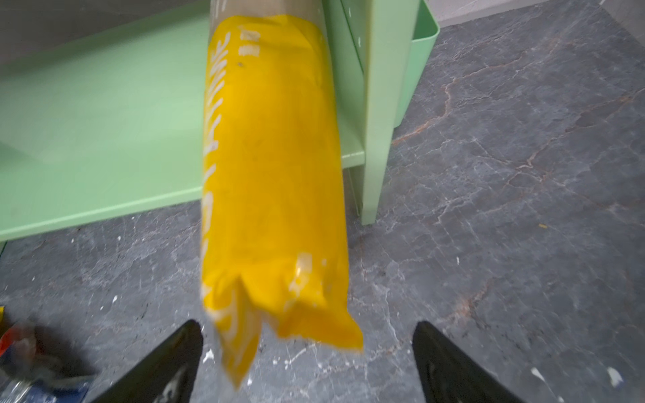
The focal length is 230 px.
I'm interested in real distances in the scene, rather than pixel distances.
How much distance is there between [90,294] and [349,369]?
297 mm

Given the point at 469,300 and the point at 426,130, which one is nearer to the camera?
the point at 469,300

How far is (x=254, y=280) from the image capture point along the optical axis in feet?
0.21

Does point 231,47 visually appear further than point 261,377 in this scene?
No

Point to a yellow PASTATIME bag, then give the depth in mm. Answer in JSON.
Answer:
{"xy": [272, 167], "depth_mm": 78}

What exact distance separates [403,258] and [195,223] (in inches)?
9.20

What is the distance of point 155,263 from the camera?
0.26 metres

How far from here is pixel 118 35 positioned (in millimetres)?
211

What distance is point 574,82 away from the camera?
24.9cm

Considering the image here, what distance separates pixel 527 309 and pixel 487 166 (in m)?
0.13

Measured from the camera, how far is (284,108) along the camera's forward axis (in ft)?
0.30

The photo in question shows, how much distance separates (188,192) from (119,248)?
22.7 cm

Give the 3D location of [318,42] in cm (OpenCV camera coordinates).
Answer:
(0.6, -8.2, 12.4)

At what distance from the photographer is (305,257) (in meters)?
0.07

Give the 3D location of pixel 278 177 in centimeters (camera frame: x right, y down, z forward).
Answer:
(-1.0, -0.8, 7.7)

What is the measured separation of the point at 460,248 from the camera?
0.682 feet

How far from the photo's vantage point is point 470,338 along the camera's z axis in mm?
182

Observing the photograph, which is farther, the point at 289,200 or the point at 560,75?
the point at 560,75
